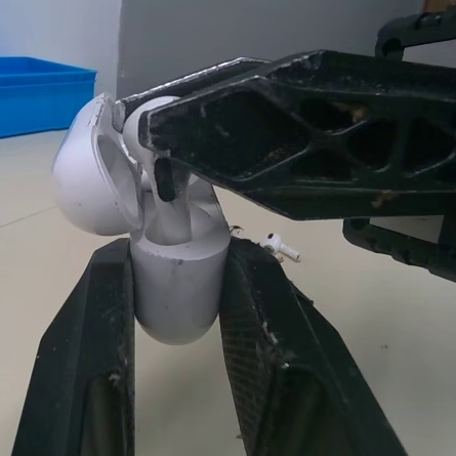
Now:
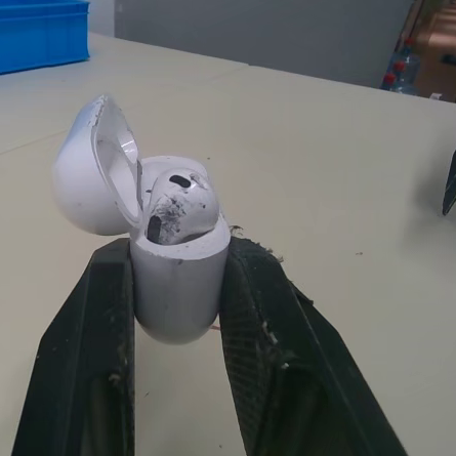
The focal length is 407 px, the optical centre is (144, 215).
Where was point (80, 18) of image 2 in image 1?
[87, 86]
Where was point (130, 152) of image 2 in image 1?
moved
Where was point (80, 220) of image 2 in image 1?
on the gripper
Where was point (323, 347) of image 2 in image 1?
on the gripper
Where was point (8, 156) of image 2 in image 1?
[15, 224]
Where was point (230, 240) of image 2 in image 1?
on the gripper
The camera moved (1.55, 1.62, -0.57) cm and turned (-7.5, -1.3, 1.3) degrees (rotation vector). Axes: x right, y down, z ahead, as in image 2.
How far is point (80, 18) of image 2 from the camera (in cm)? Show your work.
In image 1: (87, 86)
Lens distortion: small
Without the rotation = (87, 86) rotated by (7.5, 1.3, -1.3) degrees = (90, 26)
Shift in x = 90 - 80 = 10 px
Pixels from centre = 90 - 144 = -54 px
Depth = (focal length * move right - pixels from centre * move ahead) / shift = (407 * 1.55 - (-54) * (-0.57)) / 10 = (630.85 - 30.78) / 10 = 600.07 / 10 = 60.0 cm
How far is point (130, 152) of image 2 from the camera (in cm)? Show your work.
In image 1: it moved, so can't triangulate
Estimated depth ~ 9.5 cm
